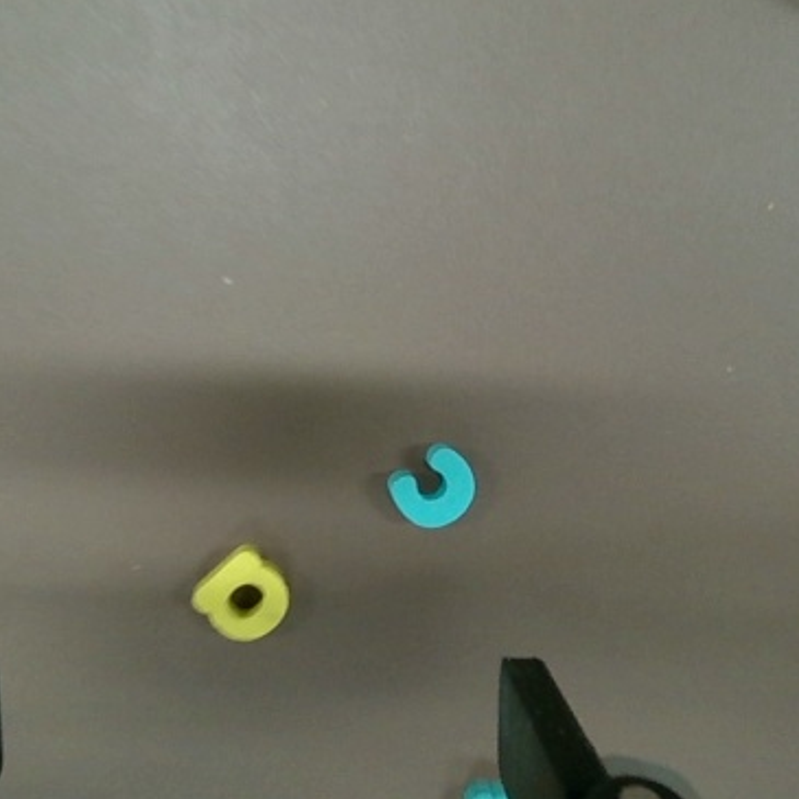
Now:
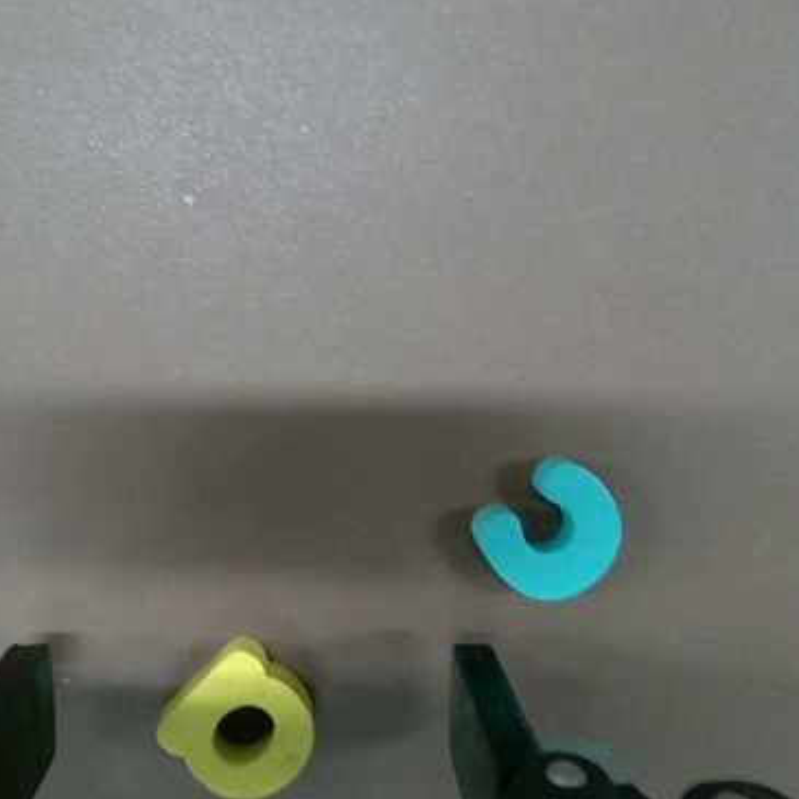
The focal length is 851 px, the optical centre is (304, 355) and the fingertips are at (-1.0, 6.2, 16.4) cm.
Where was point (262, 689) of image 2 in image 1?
[258, 574]
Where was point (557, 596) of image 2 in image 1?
[435, 526]
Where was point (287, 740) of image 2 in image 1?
[272, 605]
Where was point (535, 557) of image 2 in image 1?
[423, 502]
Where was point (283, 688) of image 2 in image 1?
[270, 574]
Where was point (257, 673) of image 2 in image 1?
[255, 565]
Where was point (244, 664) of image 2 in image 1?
[247, 560]
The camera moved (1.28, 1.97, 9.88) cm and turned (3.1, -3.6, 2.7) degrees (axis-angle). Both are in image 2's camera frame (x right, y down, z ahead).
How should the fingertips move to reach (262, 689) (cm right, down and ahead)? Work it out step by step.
Same point in image 1: (258, 574)
Lens distortion: small
Corrected for the turn = (258, 574) rotated by (-3.1, 3.6, -2.7) degrees = (323, 624)
Disparity in y = 624 - 689 = -65 px
Pixels from centre = 624 - 355 = 269 px
Depth = (focal length * move down - pixels from centre * move ahead) / disparity = (851 * 1.97 - 269 * 9.88) / (-65) = (1676.47 - 2657.72) / (-65) = -981.25 / (-65) = 15.1 cm
Right of the camera = (x - centre x) * depth / focal length = (262 - 304) * 15.1 / 851 = -0.7 cm
Down from the camera = (y - centre y) * depth / focal length = (689 - 355) * 15.1 / 851 = 5.9 cm
From the fingertips = (right, down, depth) - fingertips = (-0.7, 5.9, 15.1) - (-1.0, 6.2, 16.4) = (0.3, -0.3, -1.3) cm
Is that point where the fingertips would close? yes
